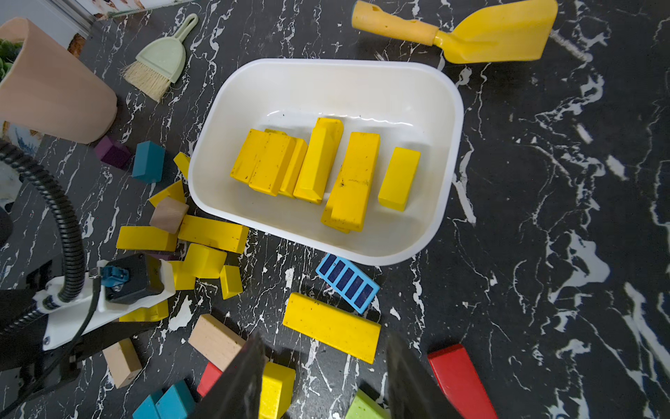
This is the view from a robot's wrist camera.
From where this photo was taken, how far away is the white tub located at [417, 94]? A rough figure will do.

8 inches

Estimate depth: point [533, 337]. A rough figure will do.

7 inches

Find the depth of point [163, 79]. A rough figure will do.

15 inches

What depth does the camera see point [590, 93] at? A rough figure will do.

8 inches

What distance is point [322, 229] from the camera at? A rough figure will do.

10 inches

